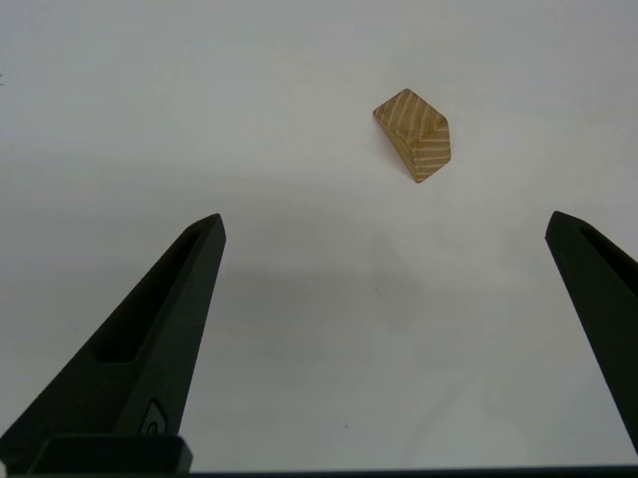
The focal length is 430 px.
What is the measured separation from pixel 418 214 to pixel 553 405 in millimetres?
171

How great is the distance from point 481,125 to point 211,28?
0.512ft

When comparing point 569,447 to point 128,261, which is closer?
point 128,261

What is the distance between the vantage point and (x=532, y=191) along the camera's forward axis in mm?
256

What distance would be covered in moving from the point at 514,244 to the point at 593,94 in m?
0.106

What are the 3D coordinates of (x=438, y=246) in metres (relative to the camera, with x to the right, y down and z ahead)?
(0.072, 0.005, 0.254)

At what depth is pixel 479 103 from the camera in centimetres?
24.4

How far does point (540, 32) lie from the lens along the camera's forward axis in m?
0.243

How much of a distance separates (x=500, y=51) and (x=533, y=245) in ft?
0.393

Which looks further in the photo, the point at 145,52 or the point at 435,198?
the point at 435,198

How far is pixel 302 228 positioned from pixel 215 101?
0.079 meters

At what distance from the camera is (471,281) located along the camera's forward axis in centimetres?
26.0

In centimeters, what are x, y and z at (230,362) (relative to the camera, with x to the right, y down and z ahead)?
(-5.0, 7.0, 24.8)

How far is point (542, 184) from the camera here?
257mm

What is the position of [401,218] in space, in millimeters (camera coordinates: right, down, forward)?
(49, -12, 248)

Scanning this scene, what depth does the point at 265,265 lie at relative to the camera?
0.794 ft

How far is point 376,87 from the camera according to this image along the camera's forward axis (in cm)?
23.5

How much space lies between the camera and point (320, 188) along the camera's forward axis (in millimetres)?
240

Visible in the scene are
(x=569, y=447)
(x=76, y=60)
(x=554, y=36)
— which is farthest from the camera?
(x=569, y=447)

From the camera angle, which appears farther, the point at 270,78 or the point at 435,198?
the point at 435,198

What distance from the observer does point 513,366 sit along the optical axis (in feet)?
0.897

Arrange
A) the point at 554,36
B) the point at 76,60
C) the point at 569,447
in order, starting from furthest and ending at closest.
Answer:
the point at 569,447 → the point at 554,36 → the point at 76,60

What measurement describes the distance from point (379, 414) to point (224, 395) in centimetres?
9.5
